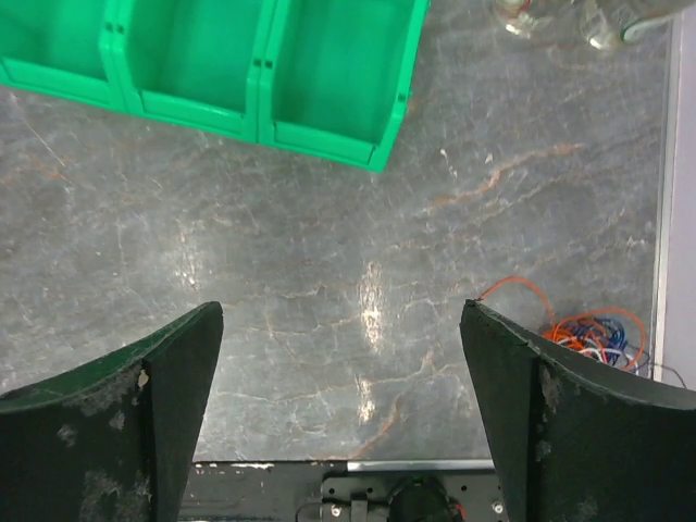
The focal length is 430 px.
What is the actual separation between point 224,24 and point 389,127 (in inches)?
8.04

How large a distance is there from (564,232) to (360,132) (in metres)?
0.238

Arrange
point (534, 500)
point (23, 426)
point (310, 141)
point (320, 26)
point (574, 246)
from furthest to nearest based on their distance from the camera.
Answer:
point (574, 246) → point (320, 26) → point (310, 141) → point (534, 500) → point (23, 426)

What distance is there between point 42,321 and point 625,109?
0.640m

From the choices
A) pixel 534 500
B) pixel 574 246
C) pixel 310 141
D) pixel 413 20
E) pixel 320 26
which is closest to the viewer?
pixel 534 500

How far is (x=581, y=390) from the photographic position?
0.250 feet

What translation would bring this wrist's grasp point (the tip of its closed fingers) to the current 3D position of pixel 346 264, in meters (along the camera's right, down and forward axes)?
(0.003, -0.015, 0.288)

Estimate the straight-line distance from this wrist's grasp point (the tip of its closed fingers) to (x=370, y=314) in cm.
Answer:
29.6

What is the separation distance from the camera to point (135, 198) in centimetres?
42.4

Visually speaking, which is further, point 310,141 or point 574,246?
point 574,246

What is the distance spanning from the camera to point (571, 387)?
0.079 m

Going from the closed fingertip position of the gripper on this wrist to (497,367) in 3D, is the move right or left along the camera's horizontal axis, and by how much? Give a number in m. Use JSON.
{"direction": "right", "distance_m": 0.044}

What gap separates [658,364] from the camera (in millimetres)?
461

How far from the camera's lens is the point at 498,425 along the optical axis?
117mm

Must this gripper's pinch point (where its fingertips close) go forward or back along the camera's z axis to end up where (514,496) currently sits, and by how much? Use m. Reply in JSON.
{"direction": "back", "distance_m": 0.043}

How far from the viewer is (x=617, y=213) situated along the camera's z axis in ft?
1.462

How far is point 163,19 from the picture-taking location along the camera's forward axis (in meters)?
0.389

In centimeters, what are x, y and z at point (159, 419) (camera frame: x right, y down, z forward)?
(-4.4, 3.7, 10.0)

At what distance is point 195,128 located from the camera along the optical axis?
422mm

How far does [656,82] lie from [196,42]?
1.550 feet

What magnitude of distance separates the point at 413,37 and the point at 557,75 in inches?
7.21

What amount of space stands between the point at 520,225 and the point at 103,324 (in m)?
0.441

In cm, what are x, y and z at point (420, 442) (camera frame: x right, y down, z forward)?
(7.9, 19.3, 45.3)

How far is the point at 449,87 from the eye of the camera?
1.410 ft

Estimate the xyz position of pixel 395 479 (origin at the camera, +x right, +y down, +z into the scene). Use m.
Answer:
(0.052, 0.230, 0.446)

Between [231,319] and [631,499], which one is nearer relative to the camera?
[631,499]

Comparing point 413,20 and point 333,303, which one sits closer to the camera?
point 413,20
